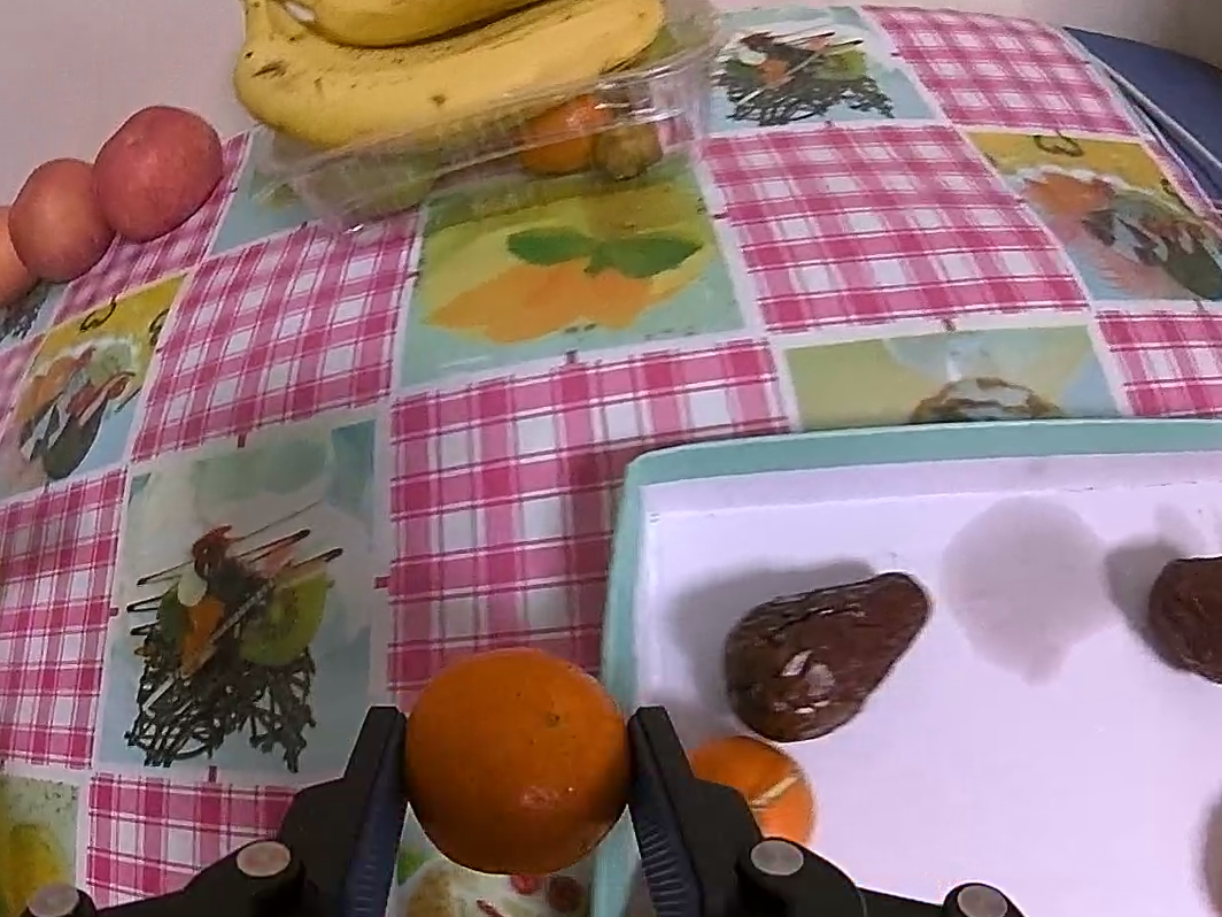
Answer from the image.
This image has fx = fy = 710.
The orange located at (516, 744) has a width of 3.4 cm.
Between the orange located at (516, 744) and the tray located at (1033, 754), the distance is 14.1 cm.
